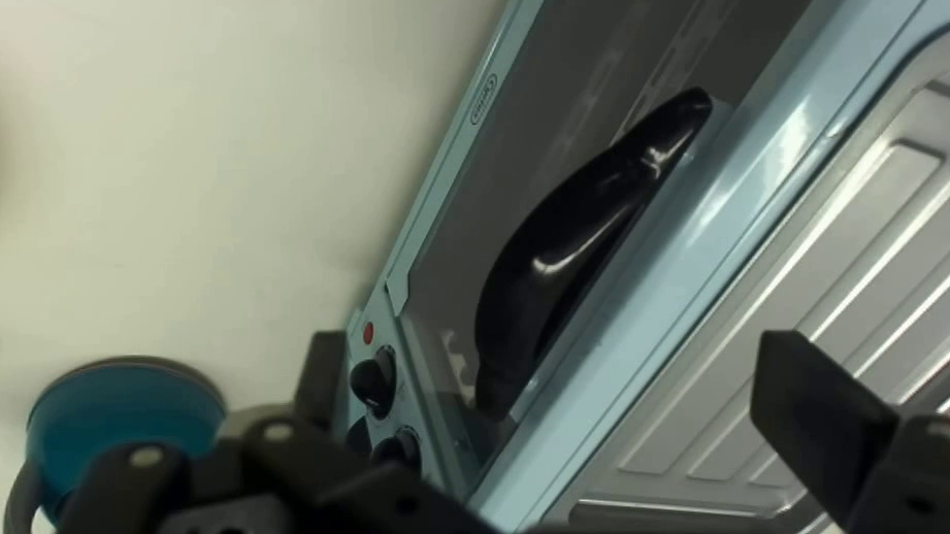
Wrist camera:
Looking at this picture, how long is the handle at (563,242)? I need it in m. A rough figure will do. 0.11m.
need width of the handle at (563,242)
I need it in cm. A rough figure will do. 3cm.
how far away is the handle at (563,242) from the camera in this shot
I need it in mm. 236mm.
